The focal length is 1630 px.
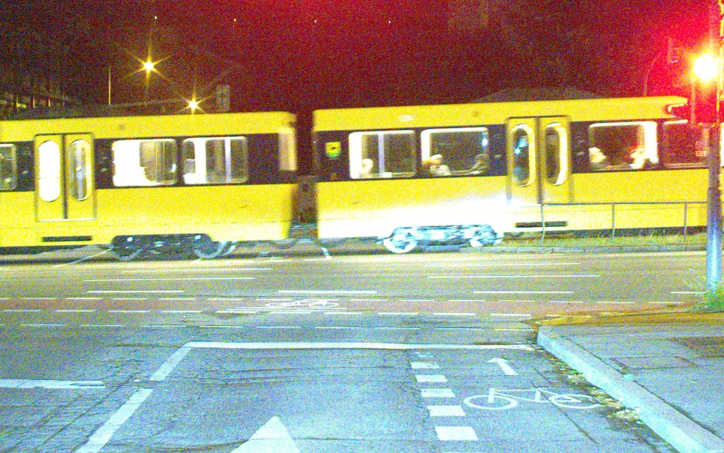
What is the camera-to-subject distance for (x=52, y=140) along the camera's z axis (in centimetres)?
3877

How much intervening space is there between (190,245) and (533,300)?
56.1 feet

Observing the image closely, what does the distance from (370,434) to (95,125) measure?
29.5 meters

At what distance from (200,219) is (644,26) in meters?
30.0

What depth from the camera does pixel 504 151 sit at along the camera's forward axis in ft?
124

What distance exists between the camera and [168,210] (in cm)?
3851

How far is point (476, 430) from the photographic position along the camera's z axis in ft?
34.0

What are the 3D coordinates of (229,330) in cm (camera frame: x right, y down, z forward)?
(-145, 113, 1792)

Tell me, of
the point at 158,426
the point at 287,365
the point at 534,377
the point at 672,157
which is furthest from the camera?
the point at 672,157

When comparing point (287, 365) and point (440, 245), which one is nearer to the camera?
point (287, 365)

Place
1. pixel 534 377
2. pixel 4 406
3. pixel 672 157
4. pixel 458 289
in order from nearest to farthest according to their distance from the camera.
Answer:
pixel 4 406 < pixel 534 377 < pixel 458 289 < pixel 672 157

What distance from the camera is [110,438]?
990 cm

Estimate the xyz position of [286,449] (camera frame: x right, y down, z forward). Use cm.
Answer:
(-44, 128, 944)

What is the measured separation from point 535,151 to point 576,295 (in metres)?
13.8

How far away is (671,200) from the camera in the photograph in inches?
1471

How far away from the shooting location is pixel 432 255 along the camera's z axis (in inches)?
1373

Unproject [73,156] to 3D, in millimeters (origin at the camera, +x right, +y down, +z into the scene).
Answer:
(-6901, -1672, 39050)

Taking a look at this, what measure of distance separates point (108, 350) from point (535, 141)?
76.8 feet

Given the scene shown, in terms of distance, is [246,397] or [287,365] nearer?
[246,397]

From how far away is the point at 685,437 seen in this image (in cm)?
977

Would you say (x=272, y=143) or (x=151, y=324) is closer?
(x=151, y=324)

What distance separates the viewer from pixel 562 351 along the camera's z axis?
602 inches

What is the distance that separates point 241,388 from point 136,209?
86.2ft
